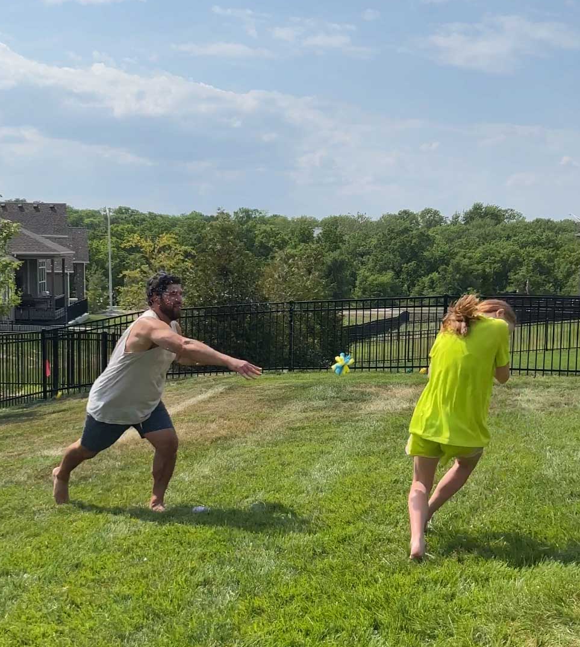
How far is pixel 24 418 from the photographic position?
10894 millimetres

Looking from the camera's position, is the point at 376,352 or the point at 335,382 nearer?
the point at 335,382

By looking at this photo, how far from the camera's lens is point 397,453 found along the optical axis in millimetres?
6103

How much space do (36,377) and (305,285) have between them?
1600 centimetres

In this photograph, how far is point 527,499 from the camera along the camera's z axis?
4.68 m

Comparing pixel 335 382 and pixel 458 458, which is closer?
pixel 458 458

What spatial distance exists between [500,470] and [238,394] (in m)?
5.72

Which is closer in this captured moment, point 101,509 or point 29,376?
point 101,509

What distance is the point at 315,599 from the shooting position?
331 cm

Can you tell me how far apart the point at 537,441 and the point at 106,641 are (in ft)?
15.3

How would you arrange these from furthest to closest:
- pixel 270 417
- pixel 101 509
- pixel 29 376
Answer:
pixel 29 376
pixel 270 417
pixel 101 509

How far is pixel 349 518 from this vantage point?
4.39 metres

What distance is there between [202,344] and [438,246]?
76.4 m

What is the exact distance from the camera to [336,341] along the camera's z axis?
21.1m

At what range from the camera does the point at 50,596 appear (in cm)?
349

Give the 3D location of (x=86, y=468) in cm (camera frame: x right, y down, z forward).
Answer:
(-185, 132, 622)

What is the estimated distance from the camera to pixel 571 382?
34.6 ft

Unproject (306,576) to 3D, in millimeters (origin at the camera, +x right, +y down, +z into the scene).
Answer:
(85, 1321, 3571)

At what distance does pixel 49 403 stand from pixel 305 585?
33.4 feet

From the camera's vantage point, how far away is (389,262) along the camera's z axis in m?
77.9

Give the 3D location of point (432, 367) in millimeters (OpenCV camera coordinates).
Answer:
(824, 252, 3928)

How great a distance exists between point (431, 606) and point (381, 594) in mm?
248

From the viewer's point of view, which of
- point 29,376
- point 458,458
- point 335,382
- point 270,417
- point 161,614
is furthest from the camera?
point 29,376
